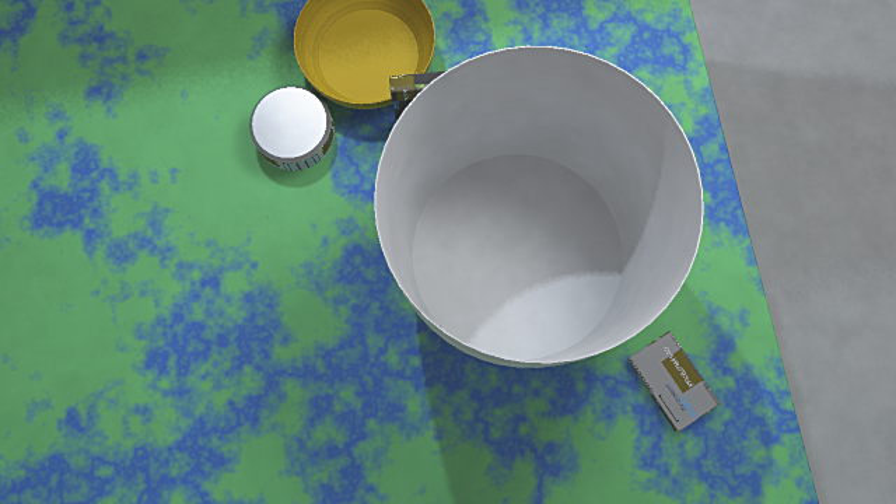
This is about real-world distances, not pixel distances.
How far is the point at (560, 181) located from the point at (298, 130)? 278 millimeters.
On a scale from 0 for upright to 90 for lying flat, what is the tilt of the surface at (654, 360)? 90 deg.
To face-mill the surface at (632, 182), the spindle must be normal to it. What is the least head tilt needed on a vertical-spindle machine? 84 deg.
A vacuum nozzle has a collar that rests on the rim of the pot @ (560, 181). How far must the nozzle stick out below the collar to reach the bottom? 217 millimeters.
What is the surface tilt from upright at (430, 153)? 5 deg.
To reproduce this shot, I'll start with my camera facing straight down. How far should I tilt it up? 12 deg.
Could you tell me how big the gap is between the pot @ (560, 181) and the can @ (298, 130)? 113 millimeters.
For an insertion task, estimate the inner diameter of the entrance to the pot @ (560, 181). 251 millimeters.
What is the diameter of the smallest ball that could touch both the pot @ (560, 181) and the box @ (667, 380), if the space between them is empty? 42 millimeters.
